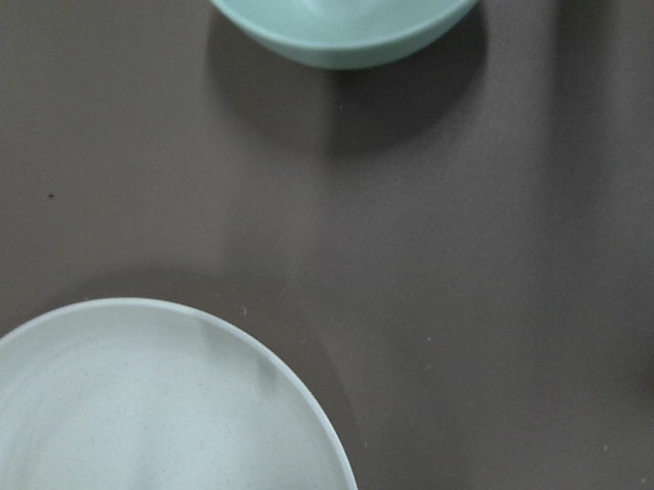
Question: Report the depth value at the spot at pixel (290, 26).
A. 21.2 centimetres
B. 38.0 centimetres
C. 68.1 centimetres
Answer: A.

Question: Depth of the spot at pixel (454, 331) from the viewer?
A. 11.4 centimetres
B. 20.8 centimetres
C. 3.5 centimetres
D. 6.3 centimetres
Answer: B.

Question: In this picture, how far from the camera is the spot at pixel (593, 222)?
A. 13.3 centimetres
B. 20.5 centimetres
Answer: B.

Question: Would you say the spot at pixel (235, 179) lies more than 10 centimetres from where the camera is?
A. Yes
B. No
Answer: A.

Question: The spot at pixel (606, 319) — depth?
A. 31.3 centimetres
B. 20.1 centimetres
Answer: B.

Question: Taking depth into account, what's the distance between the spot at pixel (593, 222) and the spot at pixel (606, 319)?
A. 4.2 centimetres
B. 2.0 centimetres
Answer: A.

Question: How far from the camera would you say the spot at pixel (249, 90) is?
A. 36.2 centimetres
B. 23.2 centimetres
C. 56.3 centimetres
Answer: B.

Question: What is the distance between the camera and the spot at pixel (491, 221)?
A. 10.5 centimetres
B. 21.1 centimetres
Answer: B.

